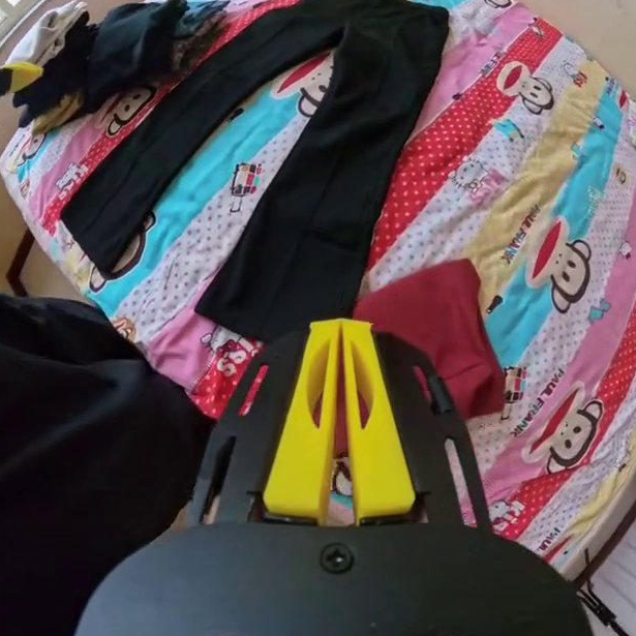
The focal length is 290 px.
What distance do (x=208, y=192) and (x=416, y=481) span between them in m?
0.547

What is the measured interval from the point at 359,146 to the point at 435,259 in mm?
247

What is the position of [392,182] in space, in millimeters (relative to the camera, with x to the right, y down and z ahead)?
(126, -237, 464)

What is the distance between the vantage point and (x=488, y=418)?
43.0 cm

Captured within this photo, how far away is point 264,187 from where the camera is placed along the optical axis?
486mm

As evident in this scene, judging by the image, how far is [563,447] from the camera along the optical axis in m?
0.402

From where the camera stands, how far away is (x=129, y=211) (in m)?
0.473

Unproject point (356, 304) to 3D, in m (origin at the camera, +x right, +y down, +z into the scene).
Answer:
(0.060, -0.021, 0.450)

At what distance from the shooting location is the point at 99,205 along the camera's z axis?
0.482 meters

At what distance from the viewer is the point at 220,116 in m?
0.481

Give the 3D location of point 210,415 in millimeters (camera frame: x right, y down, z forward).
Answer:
(-171, 150, 423)

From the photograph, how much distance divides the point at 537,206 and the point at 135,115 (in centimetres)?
88.6

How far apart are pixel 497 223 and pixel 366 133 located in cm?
28.8

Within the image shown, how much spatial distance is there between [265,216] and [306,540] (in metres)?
0.491

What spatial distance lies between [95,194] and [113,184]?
0.049m

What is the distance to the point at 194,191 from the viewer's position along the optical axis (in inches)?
18.97

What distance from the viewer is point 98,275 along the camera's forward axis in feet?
1.536

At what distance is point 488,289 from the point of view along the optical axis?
437 mm
